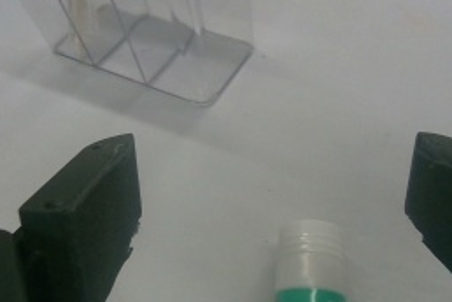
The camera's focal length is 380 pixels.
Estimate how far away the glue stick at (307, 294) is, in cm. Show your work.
True span ~ 2.3 cm
Opposite edges: (275, 294), (344, 294)
Apparent span = 344 - 275 = 69 px
Depth = focal length * true span / apparent span = 380 * 2.3 / 69 = 12.7 cm
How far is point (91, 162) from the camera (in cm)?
8.3
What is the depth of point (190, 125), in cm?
20.7
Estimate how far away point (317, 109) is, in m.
0.21
